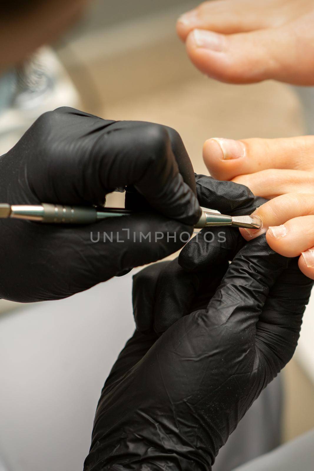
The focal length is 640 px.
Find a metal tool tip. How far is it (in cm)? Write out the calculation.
Pixel: (247, 222)
Opposite edges: (232, 220), (262, 223)
Span in pixels = sqrt((262 - 232)^2 + (223 - 220)^2) = 30 px
Actual span ≈ 1.5 cm
Distance from the camera = focal length * actual span / span in pixels = 640 * 1.5 / 30 = 32.0 cm
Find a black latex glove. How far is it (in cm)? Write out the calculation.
Pixel: (192, 261)
Opposite edges: (143, 332), (244, 186)
Span in pixels = sqrt((244 - 143)^2 + (332 - 186)^2) = 178 px
Actual span ≈ 9.2 cm
Distance from the camera = focal length * actual span / span in pixels = 640 * 9.2 / 178 = 33.1 cm
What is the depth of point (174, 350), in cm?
30.1
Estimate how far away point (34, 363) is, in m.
0.377
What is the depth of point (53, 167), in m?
0.277
